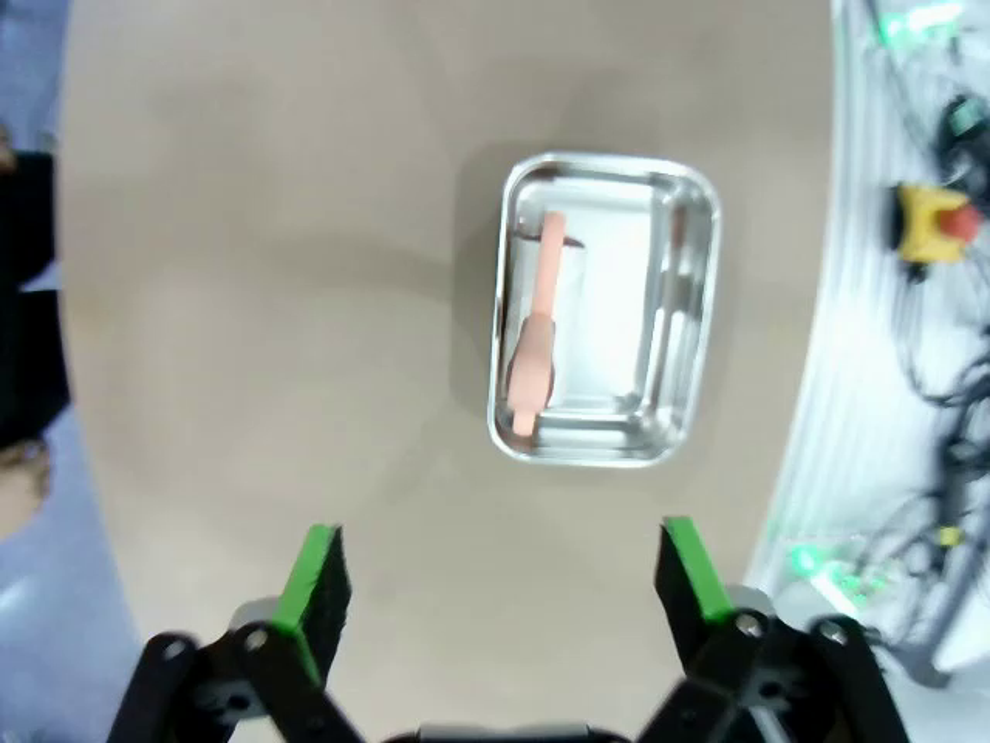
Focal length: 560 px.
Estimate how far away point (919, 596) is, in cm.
65.9
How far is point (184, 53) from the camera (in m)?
0.31
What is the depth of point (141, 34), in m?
0.30
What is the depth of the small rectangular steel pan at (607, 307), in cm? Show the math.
Real size ≈ 18.7 cm
Opposite edges: (590, 464), (616, 155)
Apparent size = √((616 − 590)² + (464 − 155)²) = 310 px
Depth = focal length × real size ÷ apparent size = 560 × 18.7 ÷ 310 = 33.8 cm
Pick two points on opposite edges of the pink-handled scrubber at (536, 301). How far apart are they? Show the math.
Real size ≈ 13.7 cm
Opposite edges: (525, 437), (544, 217)
Apparent size = √((544 − 525)² + (437 − 217)²) = 221 px
